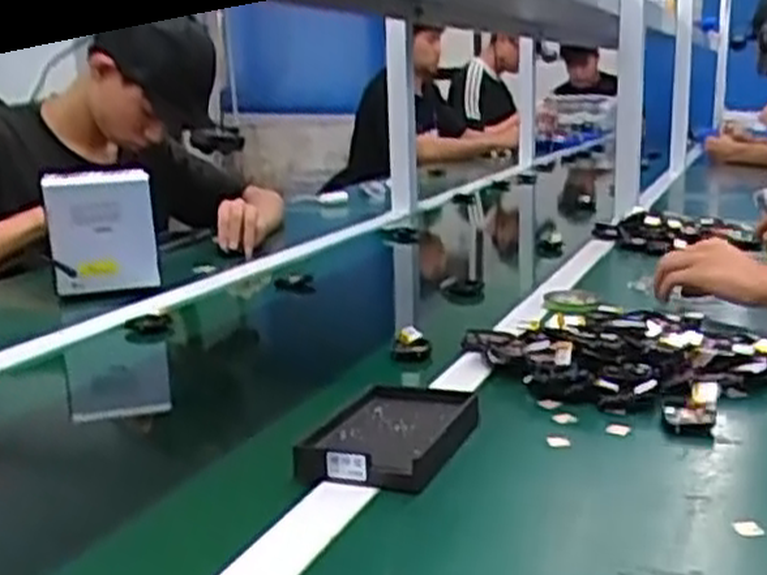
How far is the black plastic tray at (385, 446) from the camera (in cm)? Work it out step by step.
Edges: (294, 476), (477, 397)
Real size ≈ 14.2 cm
Size in pixels = √((477 - 294)² + (476 - 397)²) = 199 px
Focal length ≈ 930 px
Depth = focal length · real size / size in pixels = 930 · 14.2 / 199 = 66.4 cm
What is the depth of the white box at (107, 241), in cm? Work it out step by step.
Edges: (93, 171), (108, 293)
Real size ≈ 15.2 cm
Size in pixels = √((108 - 93)² + (293 - 171)²) = 123 px
Depth = focal length · real size / size in pixels = 930 · 15.2 / 123 = 114.9 cm
